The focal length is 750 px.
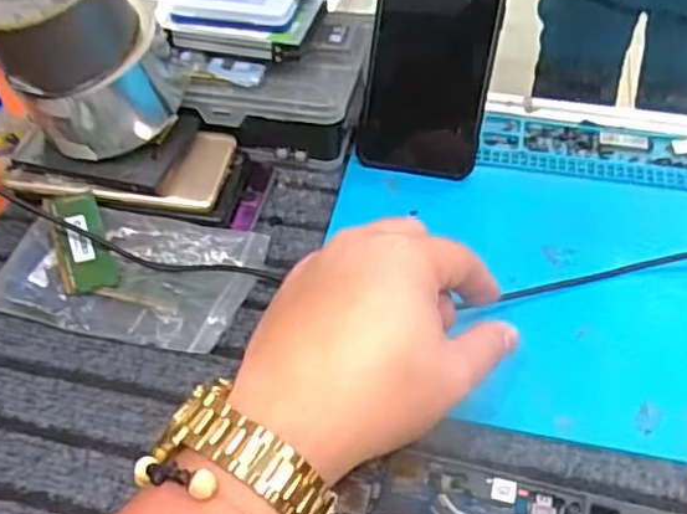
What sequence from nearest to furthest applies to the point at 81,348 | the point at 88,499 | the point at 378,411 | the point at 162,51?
the point at 378,411 → the point at 88,499 → the point at 81,348 → the point at 162,51

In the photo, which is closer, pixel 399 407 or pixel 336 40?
pixel 399 407

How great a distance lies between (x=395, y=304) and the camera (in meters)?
0.304

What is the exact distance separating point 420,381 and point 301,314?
0.056 meters

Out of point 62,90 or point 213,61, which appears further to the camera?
point 213,61

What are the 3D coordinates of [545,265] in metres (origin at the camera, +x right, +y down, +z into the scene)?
(0.120, 0.005, 0.457)

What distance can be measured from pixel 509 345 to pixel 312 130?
0.214m

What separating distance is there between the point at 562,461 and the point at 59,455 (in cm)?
24.9

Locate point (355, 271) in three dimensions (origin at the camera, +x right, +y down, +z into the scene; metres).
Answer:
(0.005, 0.006, 0.313)

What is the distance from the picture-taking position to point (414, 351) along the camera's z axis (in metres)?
0.298

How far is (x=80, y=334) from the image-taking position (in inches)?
15.99

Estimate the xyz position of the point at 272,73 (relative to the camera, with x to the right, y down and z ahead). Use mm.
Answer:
(-47, -119, 491)

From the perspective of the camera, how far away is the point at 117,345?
409 mm

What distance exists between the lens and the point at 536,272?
453mm

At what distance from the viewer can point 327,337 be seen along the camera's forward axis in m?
0.298

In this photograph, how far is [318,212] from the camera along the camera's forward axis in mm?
489

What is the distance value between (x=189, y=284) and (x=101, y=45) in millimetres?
142

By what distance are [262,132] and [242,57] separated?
4.9 cm

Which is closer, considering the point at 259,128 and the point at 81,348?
the point at 81,348

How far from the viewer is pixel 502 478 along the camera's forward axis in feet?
1.117

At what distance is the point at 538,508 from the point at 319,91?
0.283 metres

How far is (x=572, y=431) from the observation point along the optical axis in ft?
1.235

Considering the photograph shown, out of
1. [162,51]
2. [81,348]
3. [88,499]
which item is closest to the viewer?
[88,499]
